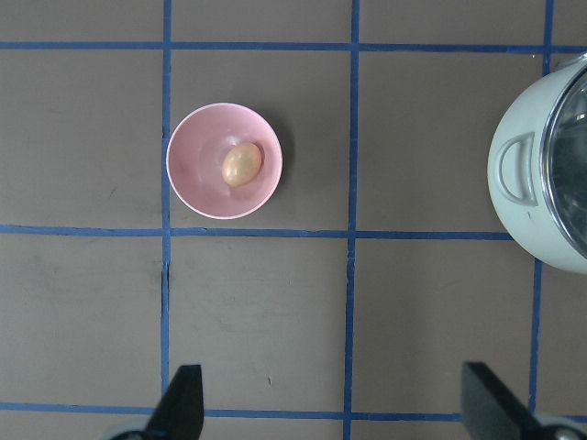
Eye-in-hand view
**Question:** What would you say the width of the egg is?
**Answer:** 2.3 inches.

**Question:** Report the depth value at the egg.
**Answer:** 20.1 inches.

